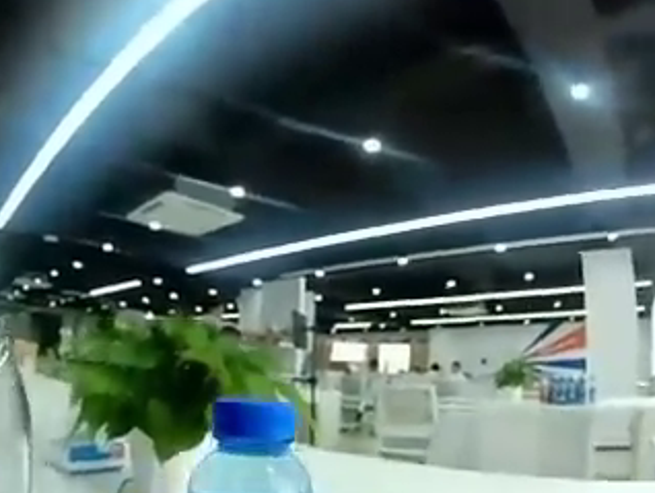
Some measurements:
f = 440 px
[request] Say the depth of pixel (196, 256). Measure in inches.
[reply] 193.0 in.
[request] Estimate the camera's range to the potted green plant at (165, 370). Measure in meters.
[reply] 0.549 m.
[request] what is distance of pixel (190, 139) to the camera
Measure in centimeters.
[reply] 333.2 cm.
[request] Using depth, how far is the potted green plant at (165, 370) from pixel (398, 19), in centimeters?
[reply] 242.7 cm.
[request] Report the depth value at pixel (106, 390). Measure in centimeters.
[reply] 48.5 cm.
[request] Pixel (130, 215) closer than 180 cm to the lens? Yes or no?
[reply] No.
